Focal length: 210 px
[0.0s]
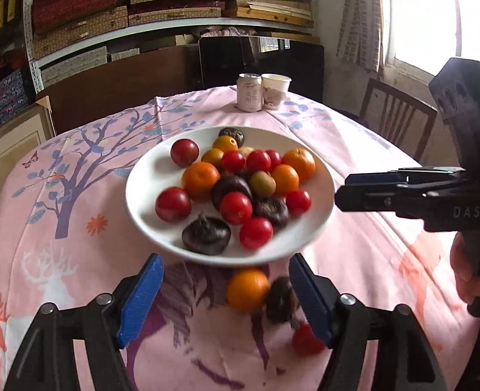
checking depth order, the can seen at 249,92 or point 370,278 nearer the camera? point 370,278
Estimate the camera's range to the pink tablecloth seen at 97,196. 10.2 inches
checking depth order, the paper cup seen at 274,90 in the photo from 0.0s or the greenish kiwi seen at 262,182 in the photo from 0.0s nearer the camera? the greenish kiwi
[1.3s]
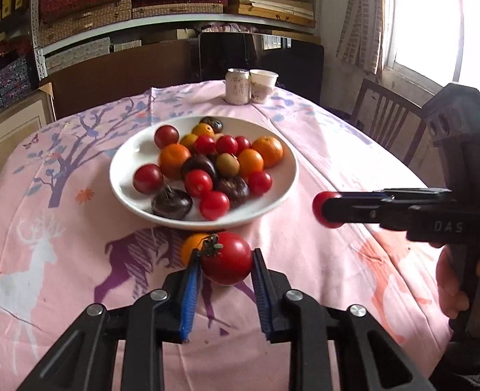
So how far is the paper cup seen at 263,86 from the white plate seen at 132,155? 14.8 inches
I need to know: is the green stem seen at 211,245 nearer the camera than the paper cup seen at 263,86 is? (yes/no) yes
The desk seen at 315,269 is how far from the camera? 8.0 inches
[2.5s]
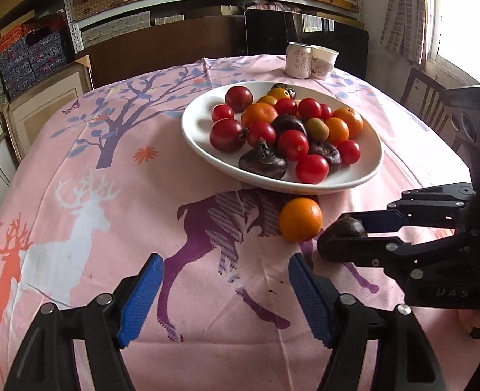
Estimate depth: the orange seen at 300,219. 6.1 inches
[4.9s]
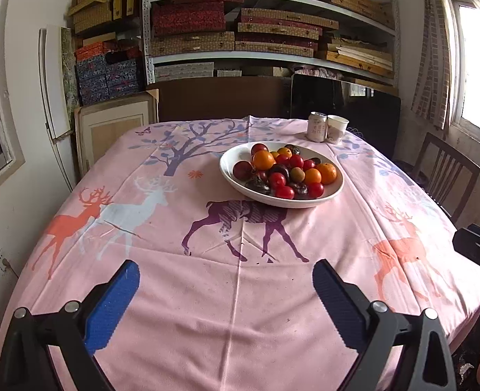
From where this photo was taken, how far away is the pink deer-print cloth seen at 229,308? 8.3 inches
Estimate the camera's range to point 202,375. 5.5 inches
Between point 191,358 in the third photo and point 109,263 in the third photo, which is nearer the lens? point 191,358 in the third photo
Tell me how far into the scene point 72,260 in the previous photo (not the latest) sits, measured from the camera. 5.8 inches
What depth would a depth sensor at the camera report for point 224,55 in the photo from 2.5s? 39.9 inches
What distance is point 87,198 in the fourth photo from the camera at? 14.0 inches
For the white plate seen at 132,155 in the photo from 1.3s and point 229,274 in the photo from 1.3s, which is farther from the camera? the white plate seen at 132,155 in the photo from 1.3s
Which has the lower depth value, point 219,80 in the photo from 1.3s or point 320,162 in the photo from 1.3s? point 320,162 in the photo from 1.3s
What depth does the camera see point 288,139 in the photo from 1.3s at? 15.6 inches
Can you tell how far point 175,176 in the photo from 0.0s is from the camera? 11.2 inches
